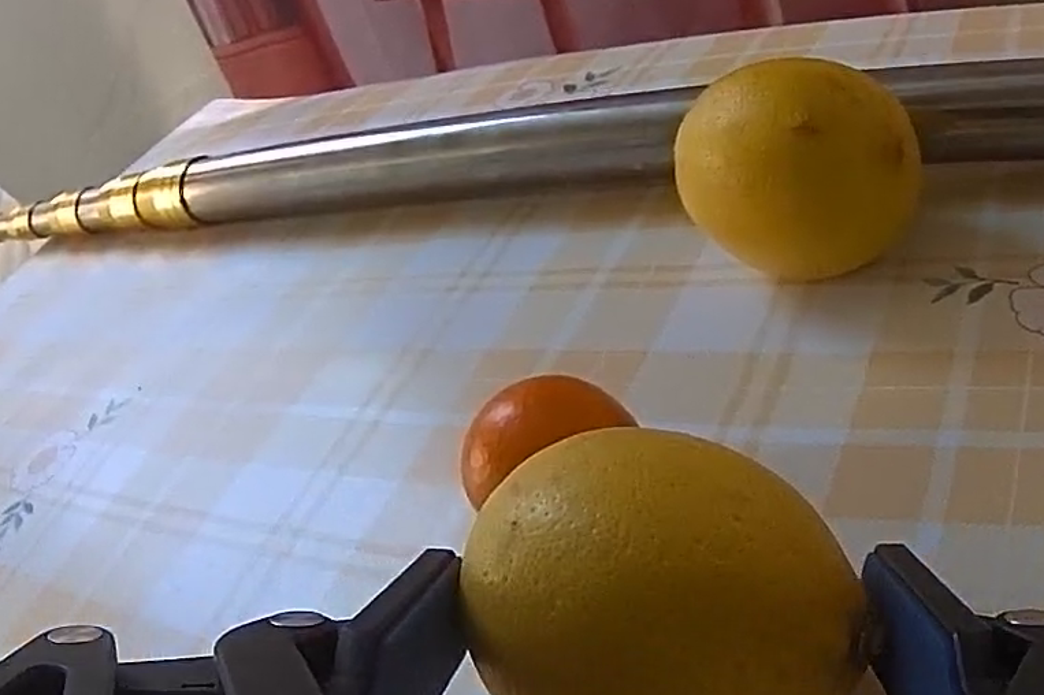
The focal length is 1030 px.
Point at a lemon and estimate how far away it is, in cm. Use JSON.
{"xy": [661, 608], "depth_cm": 11.8}
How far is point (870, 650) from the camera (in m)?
0.123
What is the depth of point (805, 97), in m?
0.227
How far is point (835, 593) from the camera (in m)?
0.124
